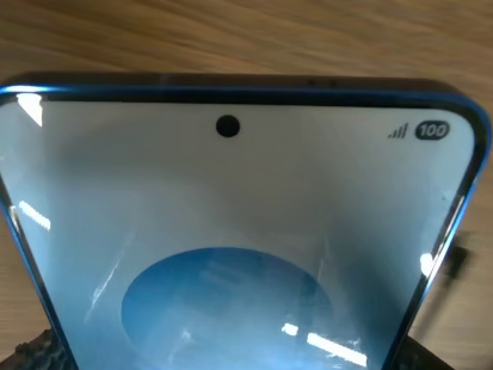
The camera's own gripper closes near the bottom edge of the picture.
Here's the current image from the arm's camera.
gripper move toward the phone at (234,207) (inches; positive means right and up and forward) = [0.0, 1.8, -0.4]
